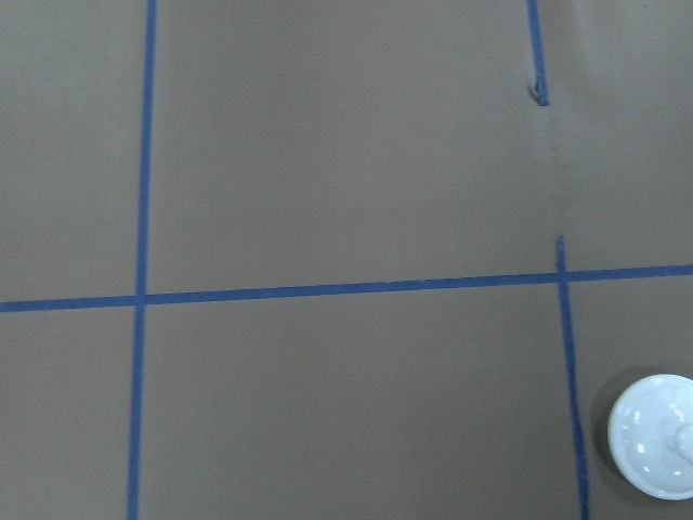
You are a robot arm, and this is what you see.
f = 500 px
> What's the camera's distance to the point at x=471, y=261? A rough figure will do. Write numbers in words.
forty-eight centimetres
> What's the depth of the point at x=31, y=117 in this frame? A rough figure will do. Write numbers in words.
fifty-one centimetres
> distance from the point at x=108, y=373 to the point at x=34, y=438? A rough figure will do. Write numbers in words.
nine centimetres
